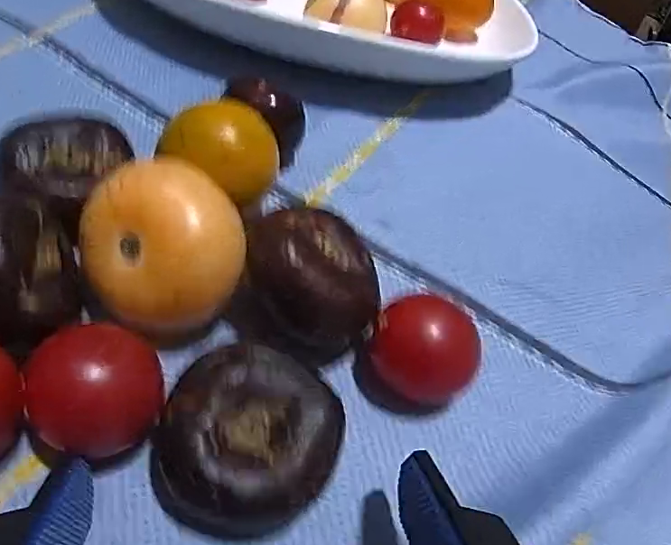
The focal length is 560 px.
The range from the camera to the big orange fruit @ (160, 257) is 126mm.
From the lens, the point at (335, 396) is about 123mm away.
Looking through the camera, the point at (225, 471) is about 106mm away.
